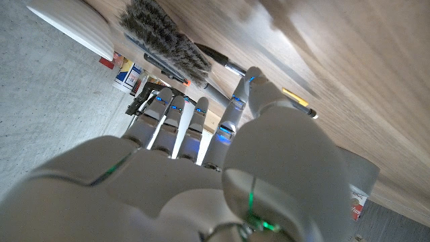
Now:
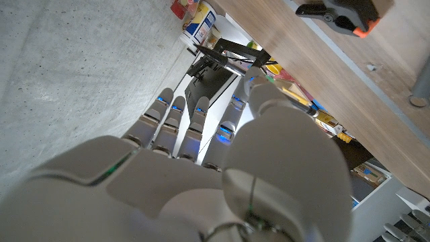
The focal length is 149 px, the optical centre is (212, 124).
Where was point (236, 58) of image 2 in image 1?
hidden
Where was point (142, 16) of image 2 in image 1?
[68, 72]
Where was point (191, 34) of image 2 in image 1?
[122, 81]
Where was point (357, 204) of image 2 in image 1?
hidden
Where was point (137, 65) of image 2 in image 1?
[71, 114]
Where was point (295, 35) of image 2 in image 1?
[177, 81]
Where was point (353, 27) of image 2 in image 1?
[182, 81]
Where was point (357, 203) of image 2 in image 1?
hidden
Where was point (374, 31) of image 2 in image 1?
hidden
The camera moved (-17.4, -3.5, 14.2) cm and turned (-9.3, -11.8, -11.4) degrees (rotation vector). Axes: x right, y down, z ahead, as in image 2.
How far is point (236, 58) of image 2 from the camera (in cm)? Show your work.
Match in image 1: hidden, so can't triangulate
Estimated depth ≈ 80.0 cm
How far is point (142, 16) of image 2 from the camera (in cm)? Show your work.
Match in image 1: (68, 72)
Lens distortion: small, but non-square pixels can throw off triangulation
Estimated depth ≈ 69.4 cm
